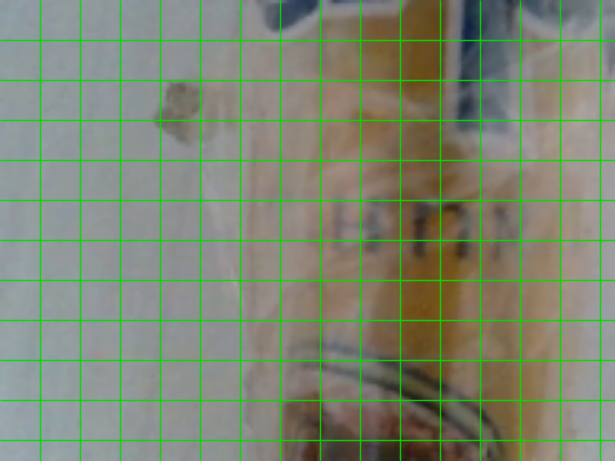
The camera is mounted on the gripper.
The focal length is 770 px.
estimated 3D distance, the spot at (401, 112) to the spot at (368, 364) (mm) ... 18
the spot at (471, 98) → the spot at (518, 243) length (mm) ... 11
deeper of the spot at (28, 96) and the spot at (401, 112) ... spot at (28, 96)
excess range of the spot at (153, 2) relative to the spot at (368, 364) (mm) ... 79
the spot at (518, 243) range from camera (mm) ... 54
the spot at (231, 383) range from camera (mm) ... 187
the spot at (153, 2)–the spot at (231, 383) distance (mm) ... 93
